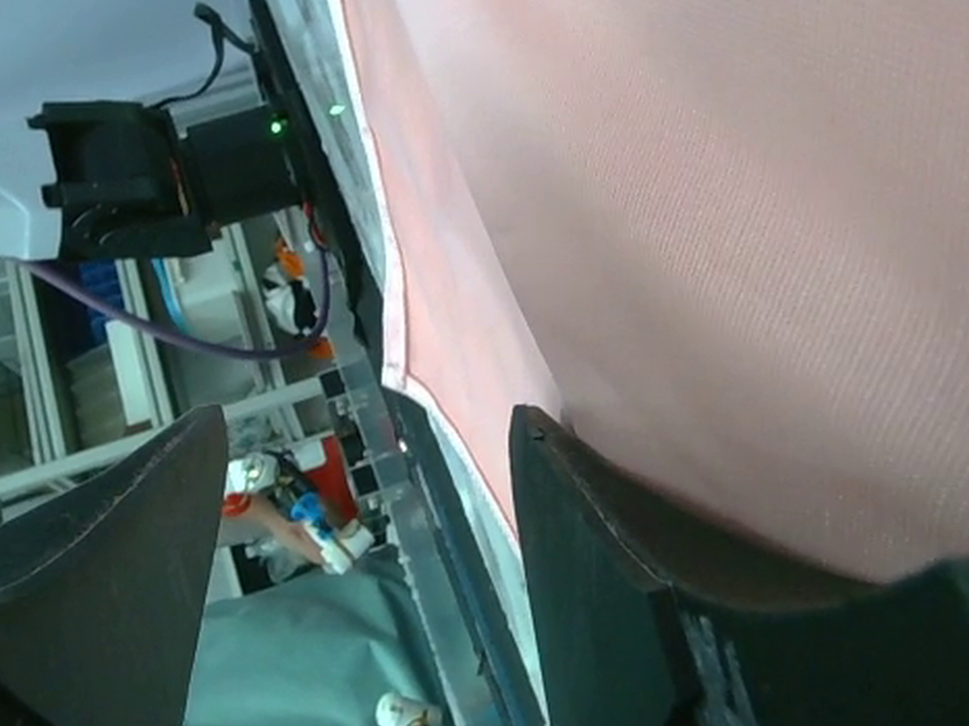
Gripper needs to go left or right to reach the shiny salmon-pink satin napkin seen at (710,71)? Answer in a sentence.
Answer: To line up with the shiny salmon-pink satin napkin seen at (710,71), the gripper must shift right.
